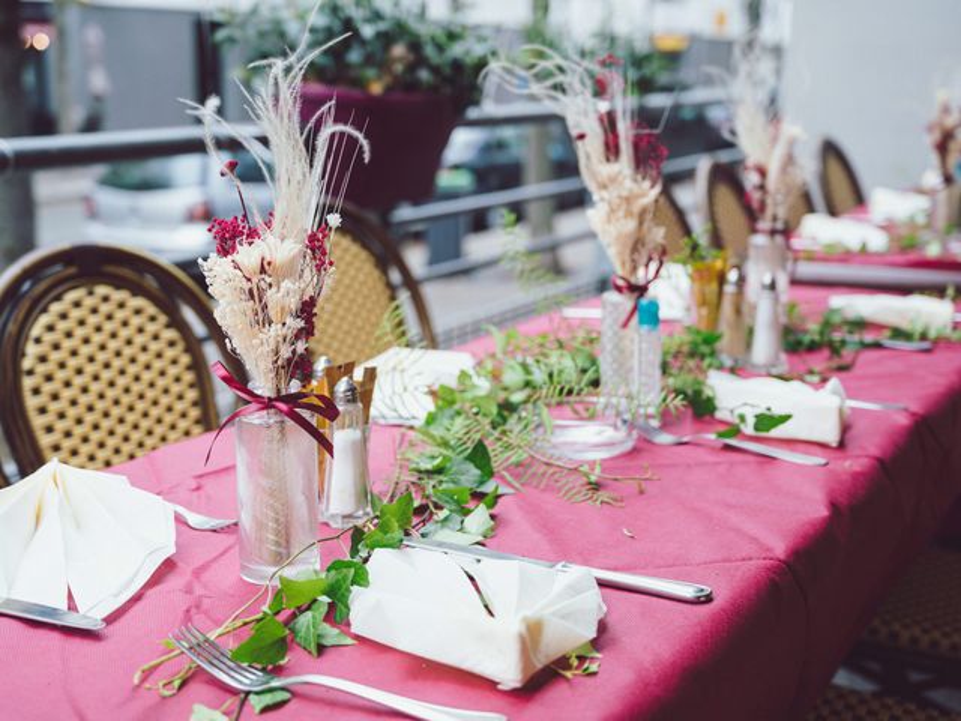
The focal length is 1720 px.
[request] camera to the folded white napkin at (464,621) distance pls
I need it in metres. Leave out the unit.
[reply] 1.11
[request] Let me know the depth of the silver knife at (599,574). I need it in metres. Leave out the unit.
[reply] 1.25
[request] Is the dried flower arrangement at (283,239) at less than 0.6m from the camera?
[reply] No
[request] What distance is the clear glass cylinder vase at (275,496) from the camera at? I need it in metres. Leave out the unit.
[reply] 1.24
[request] Which is nearer in depth, the point at (53,296) or the point at (186,515)?
[reply] point at (186,515)
[request] Distance of the point at (296,347) from the lens? I need it in metres. Leave out the unit.
[reply] 1.23
[request] Estimate the real-world distance between the silver knife at (599,574) and the point at (296,347). I need it in metres. Leave out the unit.
[reply] 0.27
[request] If you measured straight from the dried flower arrangement at (283,239) to the clear glass cylinder vase at (275,496) with a ruler, what would you get? I need it in metres. Leave out the unit.
[reply] 0.19
